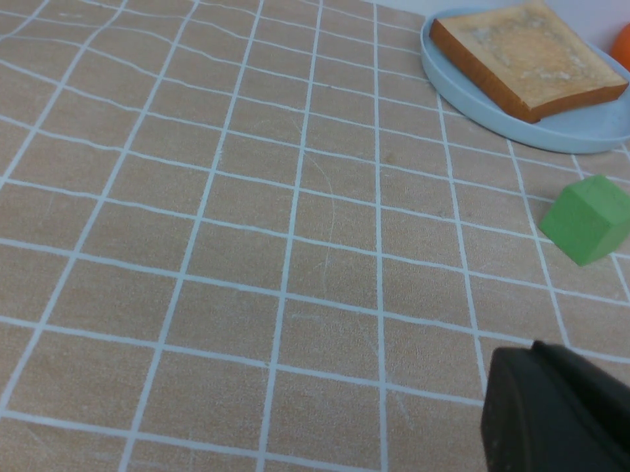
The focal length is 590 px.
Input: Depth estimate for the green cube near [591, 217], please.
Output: ~32.4 centimeters
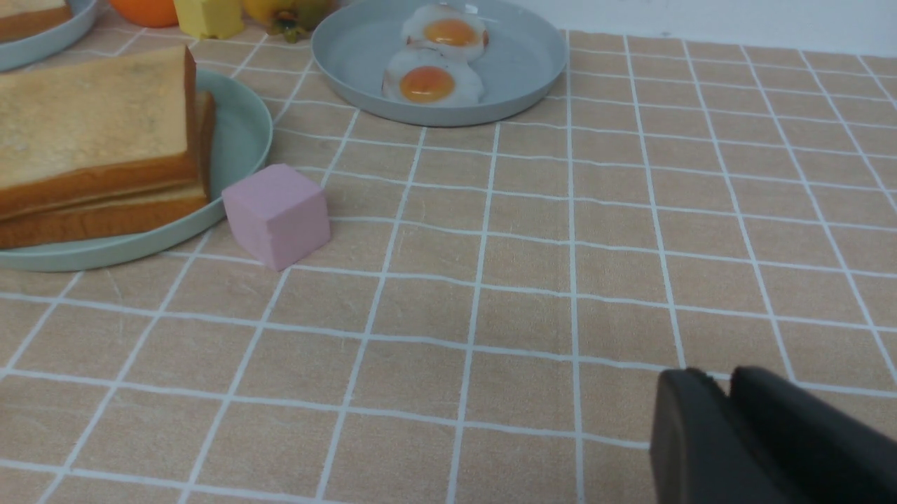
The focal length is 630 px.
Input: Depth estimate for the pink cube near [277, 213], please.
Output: ~29.7 centimeters
